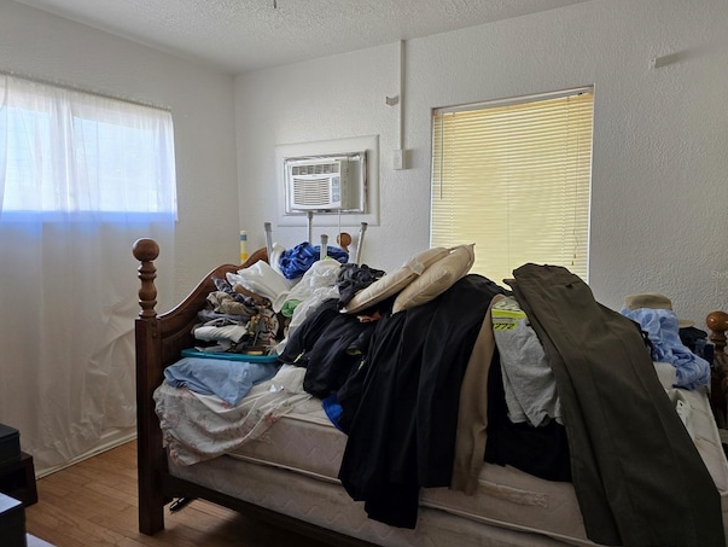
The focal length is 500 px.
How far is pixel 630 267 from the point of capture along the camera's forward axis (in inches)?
98.3

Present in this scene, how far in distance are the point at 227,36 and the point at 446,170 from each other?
152 cm

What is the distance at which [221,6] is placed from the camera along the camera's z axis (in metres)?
2.54

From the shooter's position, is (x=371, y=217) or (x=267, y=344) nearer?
(x=267, y=344)

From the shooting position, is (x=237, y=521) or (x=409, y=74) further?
(x=409, y=74)

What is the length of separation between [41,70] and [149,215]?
91cm

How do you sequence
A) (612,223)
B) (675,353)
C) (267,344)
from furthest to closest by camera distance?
(612,223)
(267,344)
(675,353)

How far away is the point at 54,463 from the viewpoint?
2.64 m

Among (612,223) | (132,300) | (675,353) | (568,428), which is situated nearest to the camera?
(568,428)

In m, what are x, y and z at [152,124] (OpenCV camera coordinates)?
(-1.31, -0.92, 3.11)

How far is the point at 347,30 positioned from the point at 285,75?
30.7 inches

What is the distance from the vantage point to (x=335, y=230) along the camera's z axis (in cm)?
341

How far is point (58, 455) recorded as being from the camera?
265 centimetres

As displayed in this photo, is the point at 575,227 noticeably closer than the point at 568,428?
No

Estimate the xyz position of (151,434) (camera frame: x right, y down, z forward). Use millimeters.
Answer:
(-850, 643, 2008)

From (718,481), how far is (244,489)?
149cm

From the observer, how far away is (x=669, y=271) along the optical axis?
2.40 m

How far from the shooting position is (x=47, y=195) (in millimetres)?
2601

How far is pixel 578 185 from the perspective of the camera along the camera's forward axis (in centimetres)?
264

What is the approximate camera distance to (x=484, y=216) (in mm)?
2932

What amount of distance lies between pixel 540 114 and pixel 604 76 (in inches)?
13.8

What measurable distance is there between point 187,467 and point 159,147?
2026 mm

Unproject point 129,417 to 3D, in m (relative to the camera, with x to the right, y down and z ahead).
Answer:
(-1.40, 0.86, 3.00)
